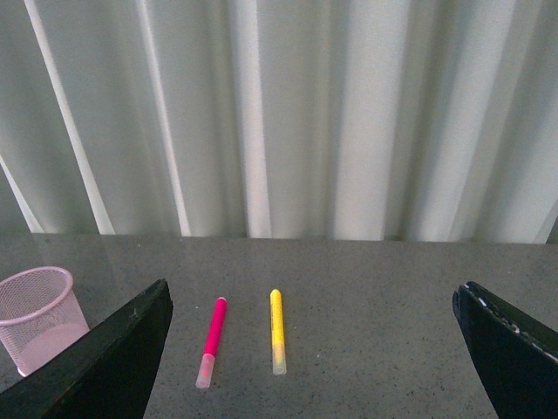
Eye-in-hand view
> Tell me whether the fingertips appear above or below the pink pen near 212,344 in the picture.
Above
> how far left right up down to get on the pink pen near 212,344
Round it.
Left: 9 cm / down: 28 cm
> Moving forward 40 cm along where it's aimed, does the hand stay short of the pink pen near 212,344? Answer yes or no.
No
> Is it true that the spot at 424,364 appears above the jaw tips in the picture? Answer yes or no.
No
